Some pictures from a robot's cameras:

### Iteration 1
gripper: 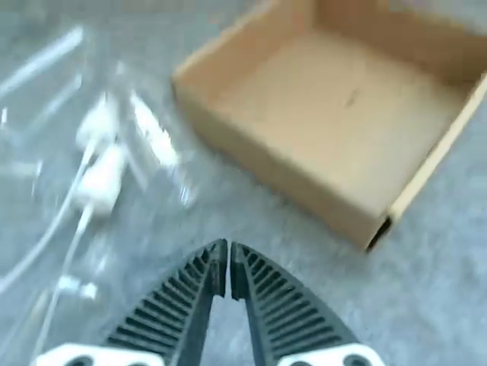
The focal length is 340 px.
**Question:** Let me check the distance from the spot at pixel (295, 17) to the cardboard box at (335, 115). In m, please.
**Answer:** 0.094 metres

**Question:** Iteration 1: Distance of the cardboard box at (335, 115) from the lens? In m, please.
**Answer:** 0.241 metres

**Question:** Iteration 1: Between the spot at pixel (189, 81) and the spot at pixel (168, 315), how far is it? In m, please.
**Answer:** 0.166 metres


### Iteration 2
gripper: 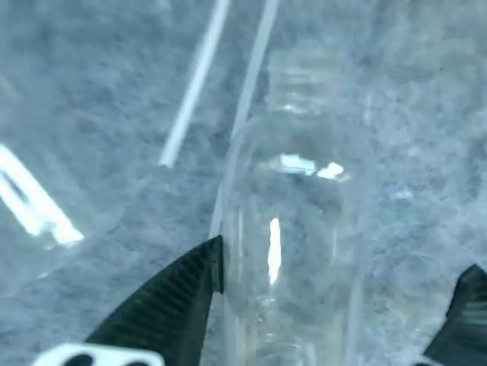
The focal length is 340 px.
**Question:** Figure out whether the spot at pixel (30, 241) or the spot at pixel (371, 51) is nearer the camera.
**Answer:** The spot at pixel (371, 51)

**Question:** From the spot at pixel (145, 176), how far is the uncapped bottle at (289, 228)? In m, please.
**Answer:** 0.052 metres


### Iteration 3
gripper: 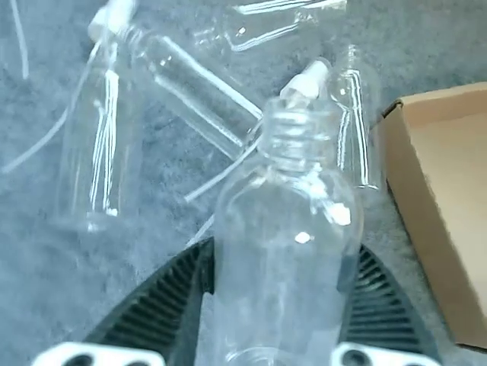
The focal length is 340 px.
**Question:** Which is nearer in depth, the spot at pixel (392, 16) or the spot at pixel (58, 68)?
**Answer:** The spot at pixel (58, 68)

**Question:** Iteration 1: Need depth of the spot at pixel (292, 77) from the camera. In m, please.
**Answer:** 0.262 metres


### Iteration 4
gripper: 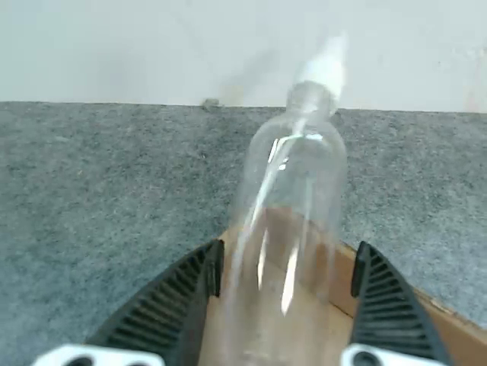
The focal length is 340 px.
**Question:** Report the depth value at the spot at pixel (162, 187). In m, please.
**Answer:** 0.216 metres


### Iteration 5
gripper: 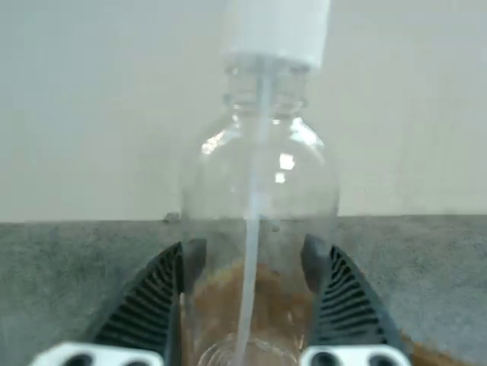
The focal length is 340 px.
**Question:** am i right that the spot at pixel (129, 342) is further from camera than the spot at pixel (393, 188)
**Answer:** No

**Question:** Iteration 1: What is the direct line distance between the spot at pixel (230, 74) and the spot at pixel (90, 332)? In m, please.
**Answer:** 0.188 metres

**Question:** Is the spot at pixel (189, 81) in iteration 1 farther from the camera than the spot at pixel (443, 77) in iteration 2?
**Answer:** Yes


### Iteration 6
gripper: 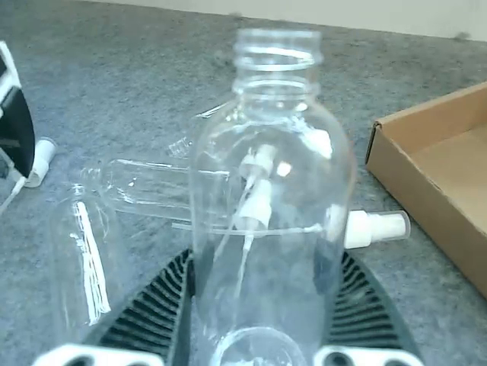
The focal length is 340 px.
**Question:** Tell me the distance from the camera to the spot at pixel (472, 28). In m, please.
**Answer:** 0.369 metres

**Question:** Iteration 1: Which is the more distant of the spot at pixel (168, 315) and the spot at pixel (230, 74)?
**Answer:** The spot at pixel (230, 74)

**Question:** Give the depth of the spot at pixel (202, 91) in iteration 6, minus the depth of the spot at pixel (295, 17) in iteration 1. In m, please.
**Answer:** 0.074 metres

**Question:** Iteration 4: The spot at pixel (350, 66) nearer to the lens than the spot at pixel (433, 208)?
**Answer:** No

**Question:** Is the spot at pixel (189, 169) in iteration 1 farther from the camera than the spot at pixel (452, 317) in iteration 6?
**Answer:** Yes

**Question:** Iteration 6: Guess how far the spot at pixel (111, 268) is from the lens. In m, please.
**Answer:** 0.221 metres

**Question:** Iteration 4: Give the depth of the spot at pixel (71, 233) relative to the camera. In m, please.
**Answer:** 0.193 metres

